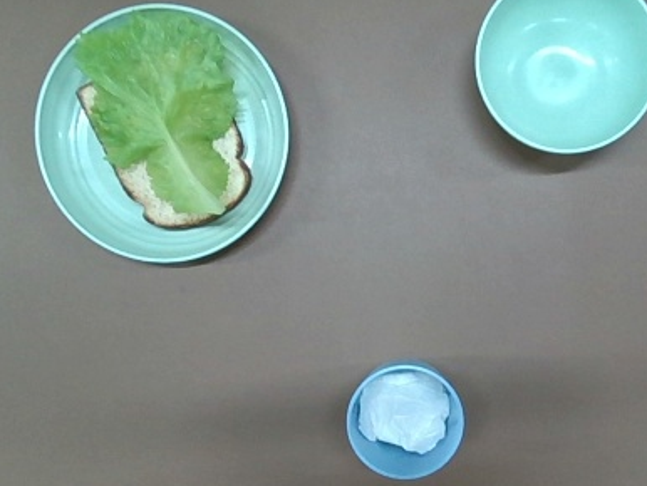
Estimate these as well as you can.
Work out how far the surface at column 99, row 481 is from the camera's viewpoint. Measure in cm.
55.6 centimeters
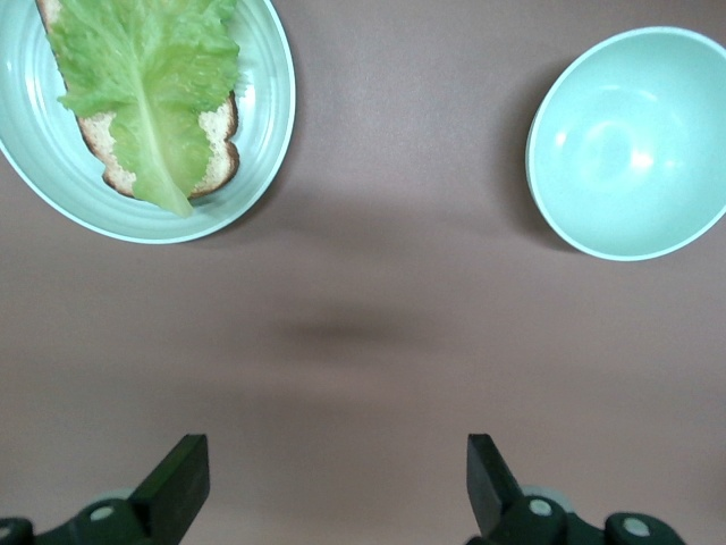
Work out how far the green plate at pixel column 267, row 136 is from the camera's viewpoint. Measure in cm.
29.8 centimeters
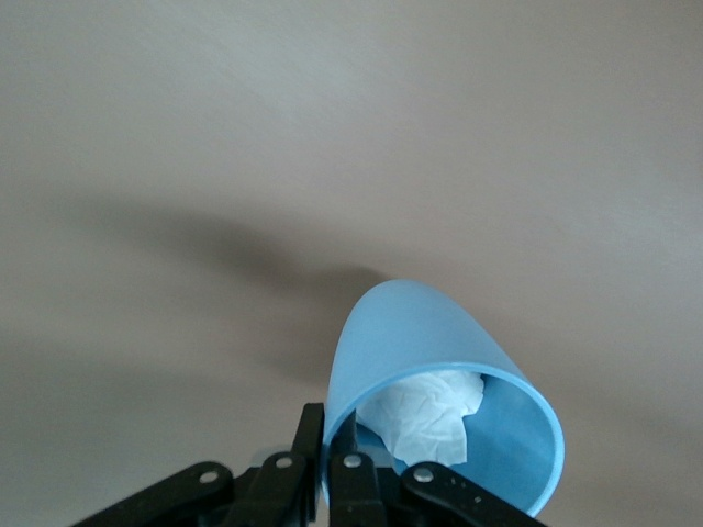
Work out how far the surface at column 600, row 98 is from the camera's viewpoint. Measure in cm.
29.6 centimeters
